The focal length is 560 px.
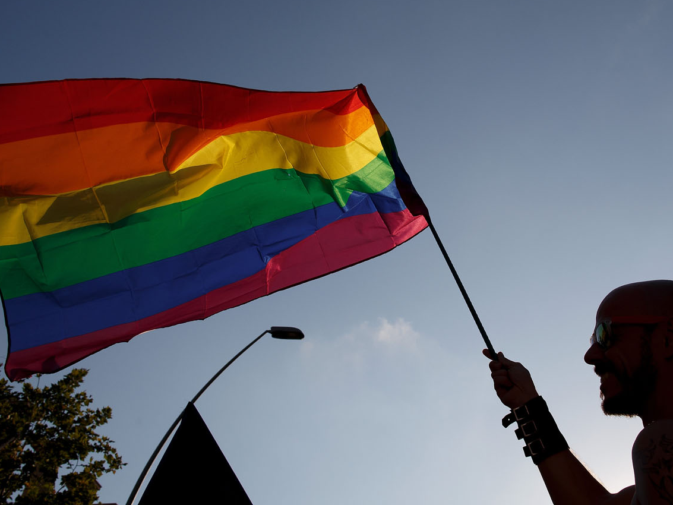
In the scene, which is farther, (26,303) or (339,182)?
(339,182)

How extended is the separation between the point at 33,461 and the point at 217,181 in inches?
519

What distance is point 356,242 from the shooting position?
6253 millimetres

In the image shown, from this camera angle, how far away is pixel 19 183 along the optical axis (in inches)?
208

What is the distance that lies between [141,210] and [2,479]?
41.4ft

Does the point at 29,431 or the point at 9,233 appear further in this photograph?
the point at 29,431

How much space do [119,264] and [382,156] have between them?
3242mm

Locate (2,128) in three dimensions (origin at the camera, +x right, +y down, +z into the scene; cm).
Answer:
(-309, -114, 512)

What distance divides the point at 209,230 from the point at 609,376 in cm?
443

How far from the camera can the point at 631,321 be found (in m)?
2.38

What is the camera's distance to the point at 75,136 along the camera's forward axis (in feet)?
17.7

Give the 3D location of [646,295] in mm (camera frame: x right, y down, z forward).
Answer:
(1332, 185, 2419)

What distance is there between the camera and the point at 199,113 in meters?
5.87

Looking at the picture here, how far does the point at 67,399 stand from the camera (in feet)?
54.0

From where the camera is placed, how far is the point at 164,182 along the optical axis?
5.81 metres

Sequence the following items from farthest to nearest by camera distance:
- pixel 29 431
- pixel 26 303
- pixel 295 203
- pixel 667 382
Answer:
pixel 29 431, pixel 295 203, pixel 26 303, pixel 667 382

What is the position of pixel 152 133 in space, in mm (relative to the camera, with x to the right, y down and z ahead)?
(-1883, -1222, 5704)

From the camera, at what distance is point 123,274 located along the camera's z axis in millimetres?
5583

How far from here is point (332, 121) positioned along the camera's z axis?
660 centimetres

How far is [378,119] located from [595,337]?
12.7 ft

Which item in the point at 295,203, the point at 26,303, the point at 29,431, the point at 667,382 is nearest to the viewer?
the point at 667,382

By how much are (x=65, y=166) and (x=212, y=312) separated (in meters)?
2.02
